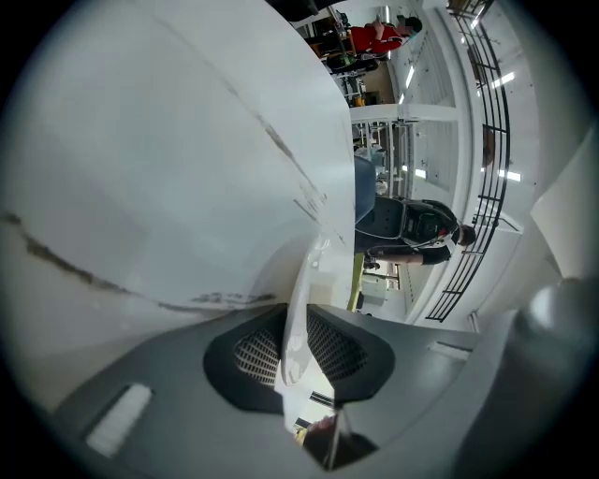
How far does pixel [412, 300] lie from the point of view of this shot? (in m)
3.353 m

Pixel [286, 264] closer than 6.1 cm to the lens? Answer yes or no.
no

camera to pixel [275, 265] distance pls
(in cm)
9.9 cm

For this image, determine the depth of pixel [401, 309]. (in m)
3.772 m

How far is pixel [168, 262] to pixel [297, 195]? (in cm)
9.9 cm

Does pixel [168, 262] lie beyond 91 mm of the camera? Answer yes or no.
no

